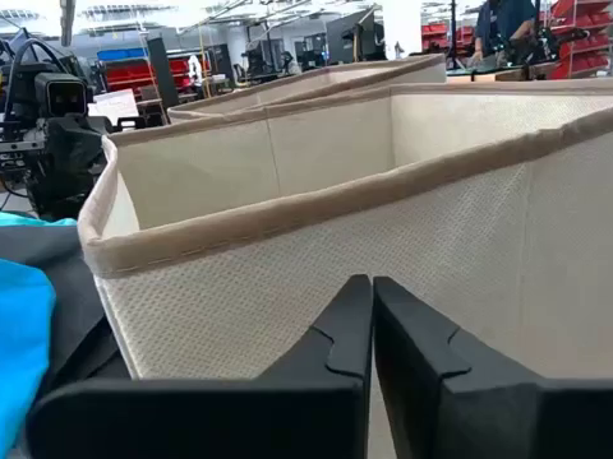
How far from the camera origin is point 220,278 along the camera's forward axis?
0.370 feet

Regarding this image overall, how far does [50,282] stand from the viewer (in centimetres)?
31.3

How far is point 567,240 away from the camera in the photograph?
165 mm

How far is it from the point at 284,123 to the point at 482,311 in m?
0.299

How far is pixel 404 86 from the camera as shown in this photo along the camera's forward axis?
1.378ft

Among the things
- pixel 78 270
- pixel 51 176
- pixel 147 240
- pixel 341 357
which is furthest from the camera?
pixel 51 176

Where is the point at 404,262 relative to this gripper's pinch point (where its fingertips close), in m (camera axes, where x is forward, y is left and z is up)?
(0.024, -0.014, 0.008)

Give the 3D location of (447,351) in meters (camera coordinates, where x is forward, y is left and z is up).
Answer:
(0.067, -0.023, -0.020)

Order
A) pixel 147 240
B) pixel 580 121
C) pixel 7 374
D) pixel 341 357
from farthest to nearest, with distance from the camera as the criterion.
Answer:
pixel 7 374, pixel 580 121, pixel 147 240, pixel 341 357

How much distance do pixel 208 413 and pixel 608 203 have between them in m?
0.196

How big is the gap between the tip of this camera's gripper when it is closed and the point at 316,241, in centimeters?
2.4

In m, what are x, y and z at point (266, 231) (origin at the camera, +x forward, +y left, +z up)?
(0.113, 0.011, -0.001)

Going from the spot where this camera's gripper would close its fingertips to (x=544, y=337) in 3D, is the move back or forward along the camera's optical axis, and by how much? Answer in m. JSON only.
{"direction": "forward", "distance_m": 0.066}

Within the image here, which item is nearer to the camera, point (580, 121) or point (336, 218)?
point (336, 218)

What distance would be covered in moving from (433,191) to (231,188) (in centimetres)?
29.1

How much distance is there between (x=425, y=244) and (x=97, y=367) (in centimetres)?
25.9

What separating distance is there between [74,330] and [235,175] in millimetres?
183

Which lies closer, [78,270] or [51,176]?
[78,270]

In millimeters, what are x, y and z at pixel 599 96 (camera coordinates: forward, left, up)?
(238, -176, 80)

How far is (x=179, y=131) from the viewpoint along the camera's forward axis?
0.367 meters

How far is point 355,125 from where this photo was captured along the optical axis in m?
0.436

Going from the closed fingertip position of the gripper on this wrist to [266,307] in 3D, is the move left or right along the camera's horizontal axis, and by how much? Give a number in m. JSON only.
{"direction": "left", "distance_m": 0.029}

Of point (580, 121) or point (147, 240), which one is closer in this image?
point (147, 240)

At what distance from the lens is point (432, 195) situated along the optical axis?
13.0 centimetres

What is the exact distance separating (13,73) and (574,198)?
0.638 meters

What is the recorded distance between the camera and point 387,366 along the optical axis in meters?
0.088

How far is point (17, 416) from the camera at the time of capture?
245 millimetres
